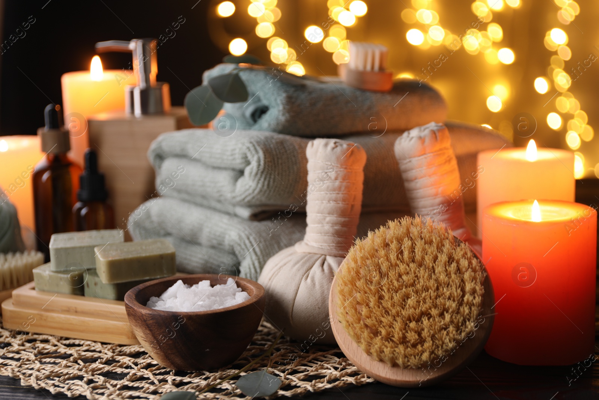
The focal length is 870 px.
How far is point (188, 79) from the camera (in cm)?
89.6
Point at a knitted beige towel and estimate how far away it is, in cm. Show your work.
Position in the image: (283, 170)
Edge pixels: (157, 173), (510, 143)
Span in pixels = sqrt((510 - 157)^2 + (173 - 143)^2) = 354 px
Actual span: about 25.5 cm
Depth = focal length * actual span / span in pixels = 870 * 25.5 / 354 = 62.7 cm
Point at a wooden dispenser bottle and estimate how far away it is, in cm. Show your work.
Position in the image: (133, 129)
Edge pixels: (120, 228), (145, 39)
Span in pixels = sqrt((145 - 120)^2 + (228 - 39)^2) = 191 px
Actual span: about 16.1 cm
Depth = focal length * actual span / span in pixels = 870 * 16.1 / 191 = 73.3 cm
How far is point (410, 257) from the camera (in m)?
0.507
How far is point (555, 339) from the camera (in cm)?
52.2
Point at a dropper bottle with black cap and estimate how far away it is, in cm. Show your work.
Position in the image: (54, 182)
Edge pixels: (49, 260), (56, 105)
Span in pixels = sqrt((56 - 49)^2 + (260 - 105)^2) = 155 px
Actual span: about 12.7 cm
Depth = focal length * actual span / span in pixels = 870 * 12.7 / 155 = 71.3 cm
